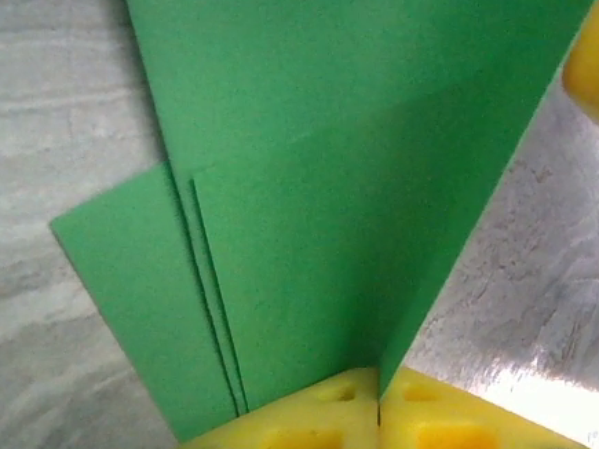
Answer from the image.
To line up with the green paper @ (x=123, y=238), the gripper must shift left.
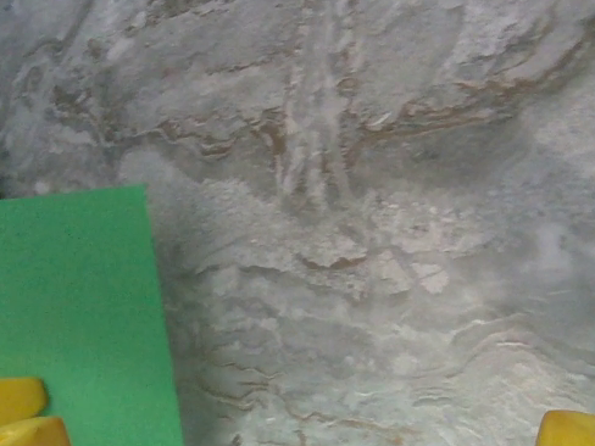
To line up with the green paper sheet @ (x=62, y=300), the gripper must shift left.
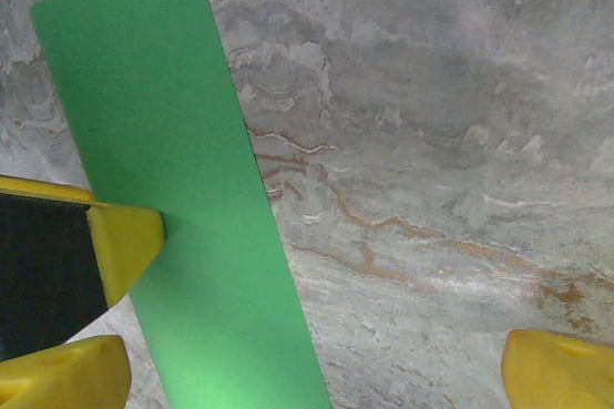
To line up with the green paper sheet @ (x=131, y=44), the gripper must shift left.
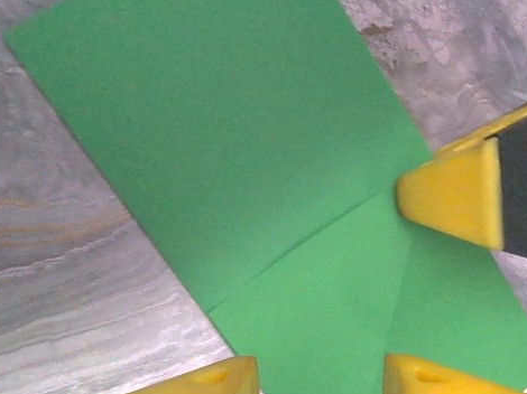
To line up with the green paper sheet @ (x=211, y=74), the gripper must shift left.
